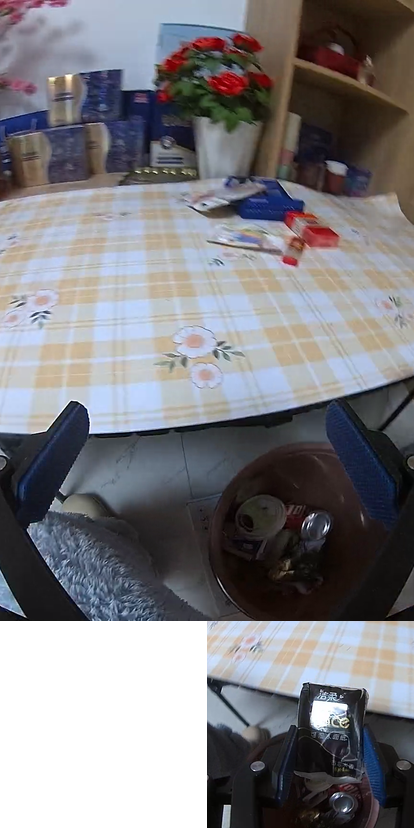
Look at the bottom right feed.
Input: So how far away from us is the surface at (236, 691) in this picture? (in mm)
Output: 913 mm
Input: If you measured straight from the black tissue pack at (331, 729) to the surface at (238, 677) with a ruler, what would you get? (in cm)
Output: 18.0 cm
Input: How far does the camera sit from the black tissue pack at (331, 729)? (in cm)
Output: 12.0 cm
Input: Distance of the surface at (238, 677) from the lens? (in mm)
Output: 244 mm
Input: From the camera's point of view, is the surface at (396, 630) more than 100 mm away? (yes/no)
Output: Yes
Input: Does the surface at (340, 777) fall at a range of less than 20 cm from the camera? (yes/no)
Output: Yes
